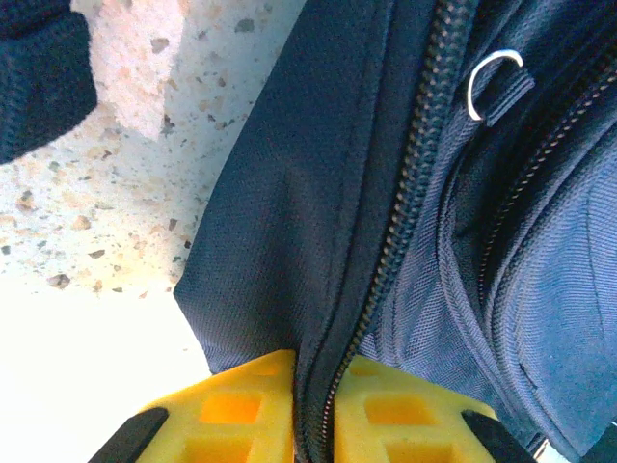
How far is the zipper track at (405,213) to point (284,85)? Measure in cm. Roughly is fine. Best guess: 4 cm.
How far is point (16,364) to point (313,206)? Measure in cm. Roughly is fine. Best guess: 7 cm.
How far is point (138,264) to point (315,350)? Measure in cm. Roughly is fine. Best guess: 5 cm.
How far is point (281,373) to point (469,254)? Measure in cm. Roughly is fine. Best guess: 5 cm.
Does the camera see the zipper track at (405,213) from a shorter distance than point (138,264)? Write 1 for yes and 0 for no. 1
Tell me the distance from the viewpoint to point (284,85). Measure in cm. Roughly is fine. About 7 cm.
